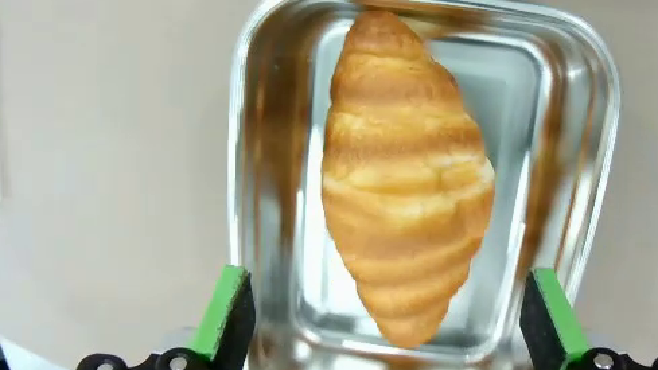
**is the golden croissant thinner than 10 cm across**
yes

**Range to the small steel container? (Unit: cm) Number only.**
17.3

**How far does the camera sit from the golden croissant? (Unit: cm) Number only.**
17.3

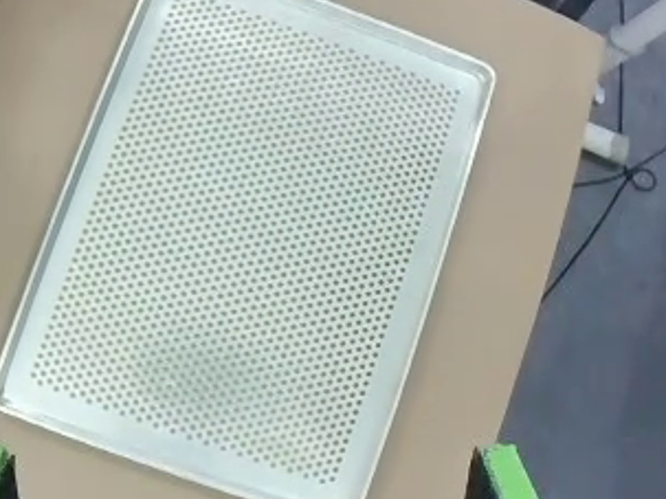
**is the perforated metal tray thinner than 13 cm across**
no

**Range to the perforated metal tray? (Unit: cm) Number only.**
63.4

